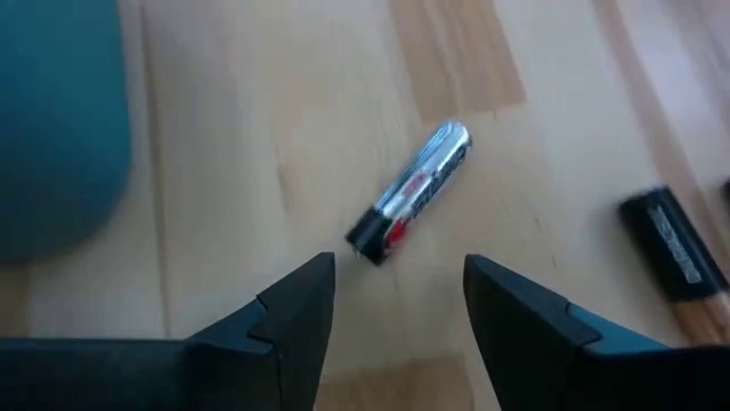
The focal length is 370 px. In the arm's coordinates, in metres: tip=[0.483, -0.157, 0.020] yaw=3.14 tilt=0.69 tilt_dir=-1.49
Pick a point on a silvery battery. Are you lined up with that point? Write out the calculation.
Silvery battery: at (412, 195)
Going straight down, the gripper lands at: (402, 277)
Gap right in the image ≈ 0.004 m
Gap up in the image ≈ 0.024 m
Image right, in the arm's axes = (cos(yaw), sin(yaw)) = (cos(3.14), sin(3.14)) = (-1.000, 0.002)
Image up, in the arm's axes = (-sin(yaw), cos(yaw)) = (-0.002, -1.000)
Move = gap right × image right + gap up × image up = 0.004 × (-1.000, 0.002) + 0.024 × (-0.002, -1.000) = (-0.004, -0.024) m
Target = tip + move = (0.483, -0.157) + (-0.004, -0.024) = (0.479, -0.181) m
Distance to move = √((-0.004)² + (-0.024)²) = 0.024 m
Lined up (within 0.02 m)? 0.024 ≥ 0.02, so no
